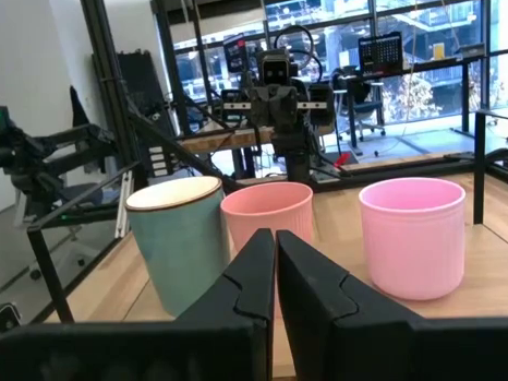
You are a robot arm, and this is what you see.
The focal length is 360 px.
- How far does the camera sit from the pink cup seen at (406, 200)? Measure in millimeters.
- 346mm
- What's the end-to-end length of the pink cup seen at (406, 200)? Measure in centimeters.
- 11.2cm
